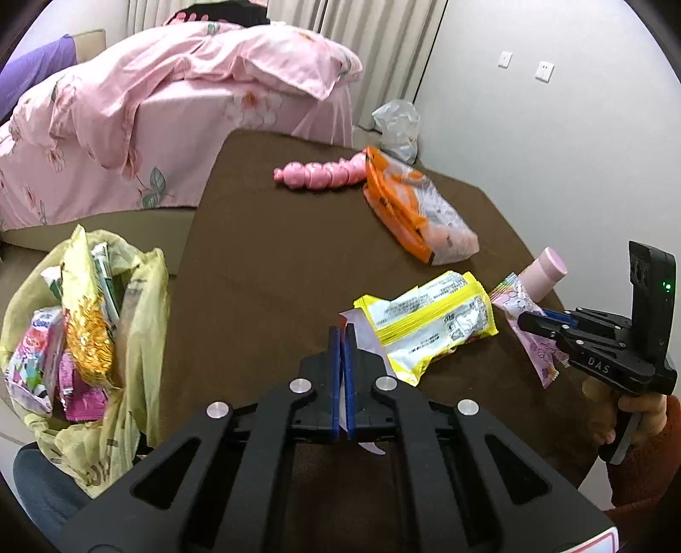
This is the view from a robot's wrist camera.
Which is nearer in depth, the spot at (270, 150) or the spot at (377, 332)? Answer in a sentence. The nearer to the camera, of the spot at (270, 150) and the spot at (377, 332), is the spot at (377, 332).
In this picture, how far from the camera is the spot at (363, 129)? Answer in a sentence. The camera is separated from the spot at (363, 129) by 1.98 m.
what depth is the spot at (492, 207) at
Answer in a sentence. The depth at the spot at (492, 207) is 0.47 m.
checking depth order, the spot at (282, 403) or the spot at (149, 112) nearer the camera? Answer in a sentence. In the depth comparison of the spot at (282, 403) and the spot at (149, 112), the closer one is the spot at (282, 403).
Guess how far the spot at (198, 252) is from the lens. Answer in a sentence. The range from the camera to the spot at (198, 252) is 0.19 m.
